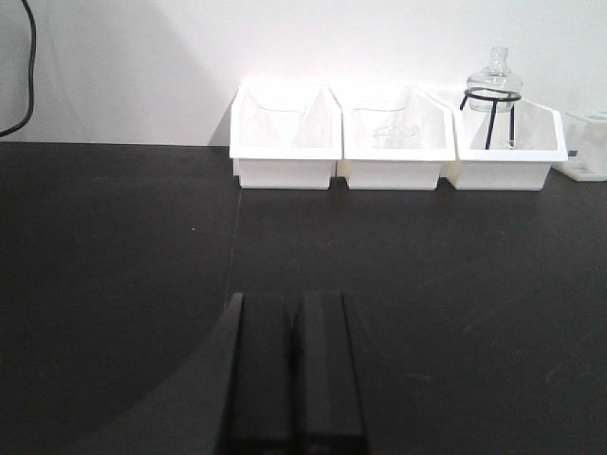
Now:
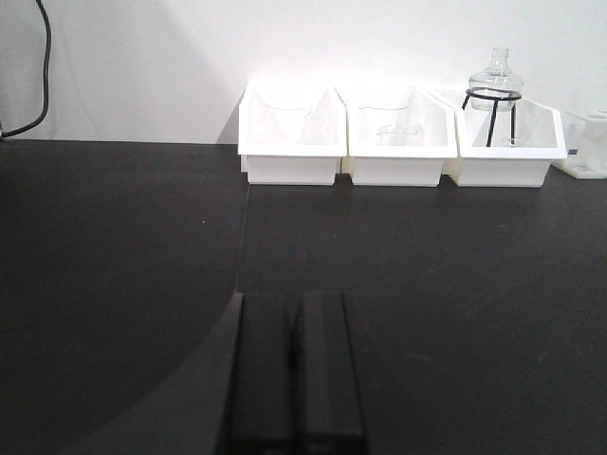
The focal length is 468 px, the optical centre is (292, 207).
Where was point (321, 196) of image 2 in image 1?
[316, 201]
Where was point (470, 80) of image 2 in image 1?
[469, 80]
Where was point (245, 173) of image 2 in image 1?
[237, 177]
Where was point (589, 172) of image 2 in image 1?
[589, 175]
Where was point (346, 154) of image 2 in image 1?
[341, 157]
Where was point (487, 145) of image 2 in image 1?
[486, 147]
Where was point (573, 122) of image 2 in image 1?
[573, 123]
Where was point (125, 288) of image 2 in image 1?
[109, 302]
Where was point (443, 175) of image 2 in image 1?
[441, 179]
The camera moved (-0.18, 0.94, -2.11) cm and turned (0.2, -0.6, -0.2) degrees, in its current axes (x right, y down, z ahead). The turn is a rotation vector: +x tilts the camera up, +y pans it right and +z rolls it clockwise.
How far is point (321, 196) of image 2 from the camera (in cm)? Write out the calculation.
Match in image 1: (316, 201)
Lens distortion: small
Corrected for the turn = (316, 201) rotated by (-0.2, 0.6, 0.2) degrees = (321, 203)
Shift in y = 203 − 196 = 7 px, too small to triangulate
Depth ≈ 66.4 cm
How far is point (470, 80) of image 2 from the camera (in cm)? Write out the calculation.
Match in image 1: (469, 80)
Lens distortion: small
Corrected for the turn = (469, 80) rotated by (-0.2, 0.6, 0.2) degrees = (475, 82)
Shift in x = 475 − 470 = 5 px, too small to triangulate
Depth ≈ 73.2 cm
